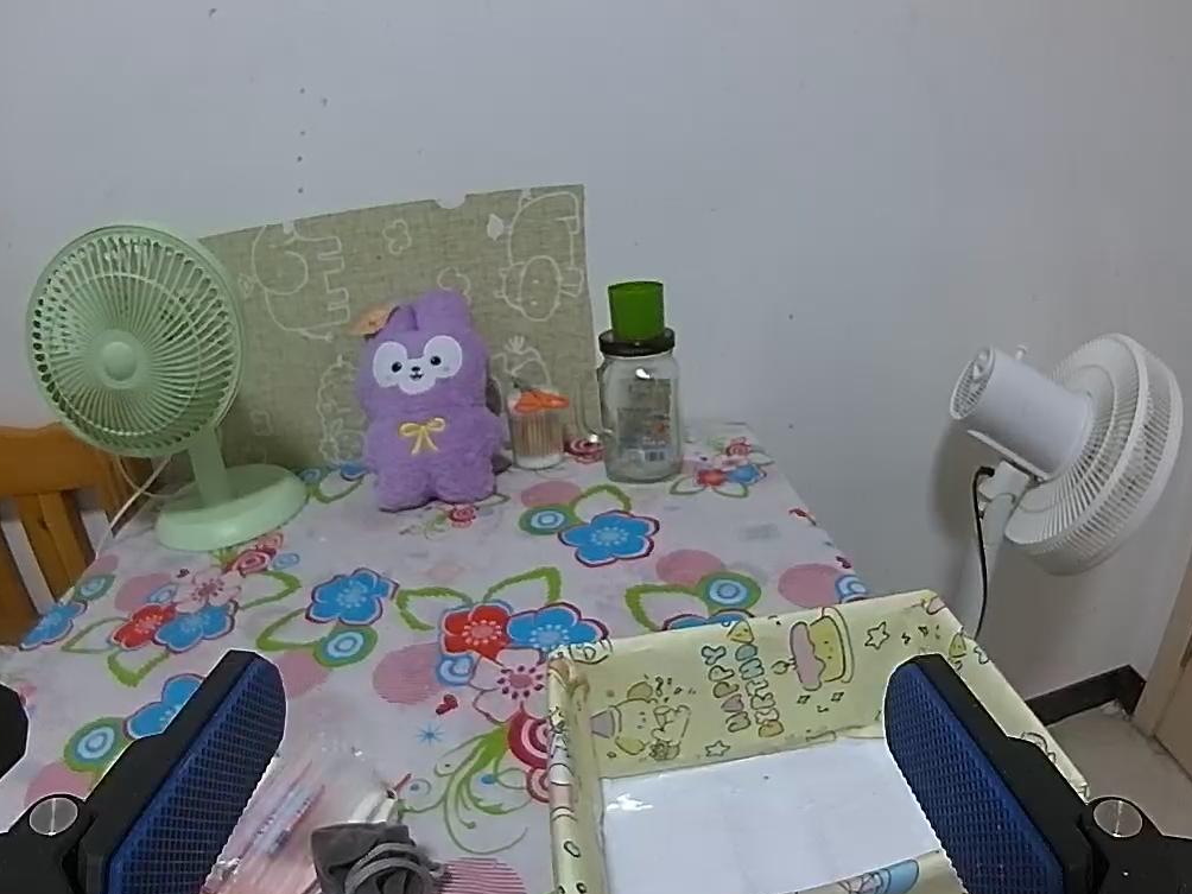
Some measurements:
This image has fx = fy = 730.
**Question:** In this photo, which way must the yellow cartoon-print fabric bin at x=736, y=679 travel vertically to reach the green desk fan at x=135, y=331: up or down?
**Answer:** Up

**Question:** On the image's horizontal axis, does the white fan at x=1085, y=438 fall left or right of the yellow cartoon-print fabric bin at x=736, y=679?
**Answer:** Right

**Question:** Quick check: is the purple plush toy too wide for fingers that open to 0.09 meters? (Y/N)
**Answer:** Y

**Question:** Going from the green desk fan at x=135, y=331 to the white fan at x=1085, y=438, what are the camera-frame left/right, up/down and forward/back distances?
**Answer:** 0.924 meters to the right, 0.085 meters down, 0.143 meters forward

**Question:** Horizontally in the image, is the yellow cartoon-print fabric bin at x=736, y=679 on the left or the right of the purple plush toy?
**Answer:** Right

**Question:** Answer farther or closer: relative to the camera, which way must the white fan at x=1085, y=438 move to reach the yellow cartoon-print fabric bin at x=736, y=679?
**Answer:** Closer

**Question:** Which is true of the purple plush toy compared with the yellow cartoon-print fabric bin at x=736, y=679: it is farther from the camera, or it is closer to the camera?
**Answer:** Farther

